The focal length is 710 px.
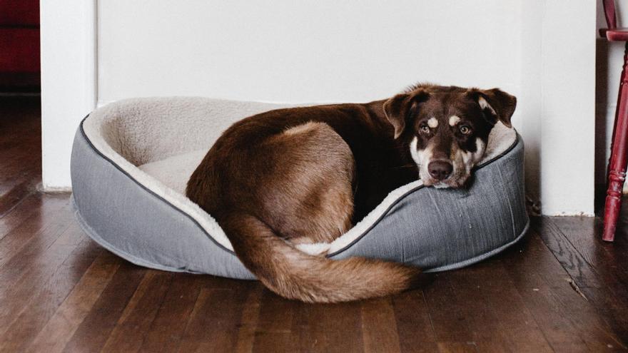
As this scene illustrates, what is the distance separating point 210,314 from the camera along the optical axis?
2098 mm

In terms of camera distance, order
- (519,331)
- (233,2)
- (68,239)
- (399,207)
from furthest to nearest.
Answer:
1. (233,2)
2. (68,239)
3. (399,207)
4. (519,331)

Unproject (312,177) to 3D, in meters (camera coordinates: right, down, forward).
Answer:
(0.00, 0.00, 2.42)

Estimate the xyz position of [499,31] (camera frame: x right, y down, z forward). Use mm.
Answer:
(947, -741, 3623)

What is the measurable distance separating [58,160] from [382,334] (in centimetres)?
236

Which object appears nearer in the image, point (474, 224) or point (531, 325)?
point (531, 325)

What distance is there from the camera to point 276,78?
3717 mm

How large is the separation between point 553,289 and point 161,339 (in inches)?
49.8

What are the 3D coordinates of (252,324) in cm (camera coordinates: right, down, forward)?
(-18, 42, 202)

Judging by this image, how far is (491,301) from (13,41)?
18.8 feet

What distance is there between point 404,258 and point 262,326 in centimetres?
59

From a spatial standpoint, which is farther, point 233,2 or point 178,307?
point 233,2

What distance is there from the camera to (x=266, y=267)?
2.10 metres

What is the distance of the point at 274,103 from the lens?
364cm

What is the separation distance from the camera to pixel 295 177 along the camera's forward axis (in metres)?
2.40

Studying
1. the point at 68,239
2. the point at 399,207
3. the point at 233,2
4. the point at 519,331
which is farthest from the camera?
the point at 233,2

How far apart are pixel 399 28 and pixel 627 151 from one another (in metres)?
1.32

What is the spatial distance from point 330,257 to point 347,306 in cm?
19

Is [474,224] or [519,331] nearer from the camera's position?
[519,331]

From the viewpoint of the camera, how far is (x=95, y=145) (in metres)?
2.70

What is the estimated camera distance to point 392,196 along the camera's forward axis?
2412mm

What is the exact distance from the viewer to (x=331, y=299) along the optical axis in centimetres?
209

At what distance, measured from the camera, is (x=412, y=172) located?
9.27 feet
